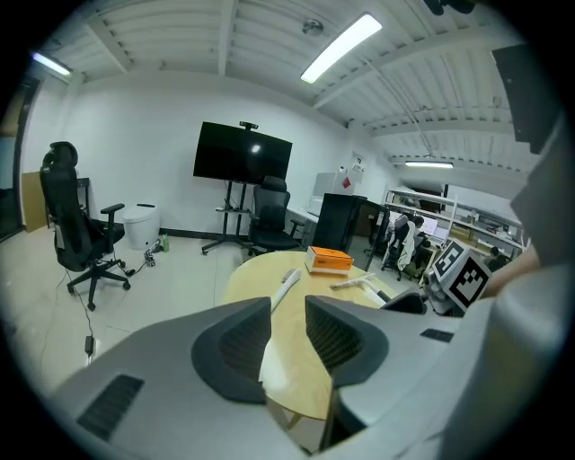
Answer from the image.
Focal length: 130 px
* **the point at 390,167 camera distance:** 5.22m
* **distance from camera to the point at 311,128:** 3.42m
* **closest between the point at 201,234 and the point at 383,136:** the point at 201,234
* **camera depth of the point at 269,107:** 2.79m
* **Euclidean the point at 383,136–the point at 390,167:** 1.93m
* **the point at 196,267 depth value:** 1.96m
